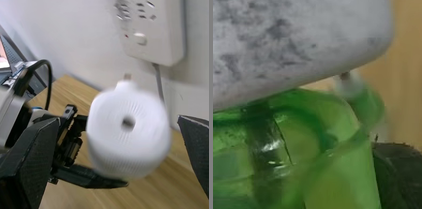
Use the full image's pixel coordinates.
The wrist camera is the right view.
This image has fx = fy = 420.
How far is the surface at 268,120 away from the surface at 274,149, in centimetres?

Around 0.5 cm

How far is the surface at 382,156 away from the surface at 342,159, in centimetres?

Around 1.3 cm

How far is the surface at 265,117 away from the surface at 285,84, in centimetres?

Around 1.3 cm

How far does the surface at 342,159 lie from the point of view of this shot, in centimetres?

Around 7.8 cm

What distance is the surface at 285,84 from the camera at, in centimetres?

Around 6.3 cm

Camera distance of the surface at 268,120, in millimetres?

Around 74 mm

